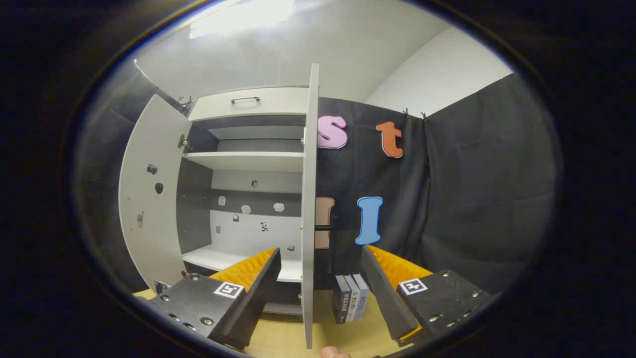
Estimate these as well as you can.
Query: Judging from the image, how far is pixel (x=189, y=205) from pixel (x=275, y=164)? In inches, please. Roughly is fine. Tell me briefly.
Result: In the real scene, pixel (x=189, y=205) and pixel (x=275, y=164) are separated by 17 inches, point to point.
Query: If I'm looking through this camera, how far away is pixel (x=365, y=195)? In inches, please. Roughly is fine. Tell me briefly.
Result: Pixel (x=365, y=195) has a depth from the camera of 33 inches.
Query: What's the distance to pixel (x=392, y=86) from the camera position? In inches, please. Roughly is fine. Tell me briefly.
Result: From the lens, pixel (x=392, y=86) is about 51 inches away.
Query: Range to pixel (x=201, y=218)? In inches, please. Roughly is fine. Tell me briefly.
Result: The z-distance from the camera to pixel (x=201, y=218) is 23 inches.
